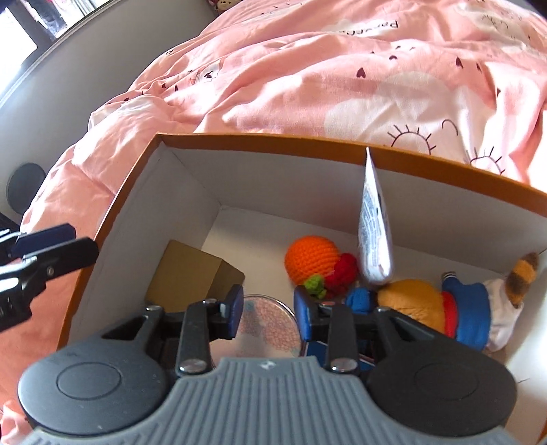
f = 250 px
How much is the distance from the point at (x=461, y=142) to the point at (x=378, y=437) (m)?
Close to 0.276 m.
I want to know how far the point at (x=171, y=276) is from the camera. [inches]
Approximately 7.9 in.
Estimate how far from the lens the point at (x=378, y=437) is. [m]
Approximately 0.032 m.
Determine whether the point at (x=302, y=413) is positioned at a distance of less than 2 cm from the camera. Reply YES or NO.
NO
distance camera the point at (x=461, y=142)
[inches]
Around 7.8 in.
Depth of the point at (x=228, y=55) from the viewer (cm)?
Roughly 39.7 cm.
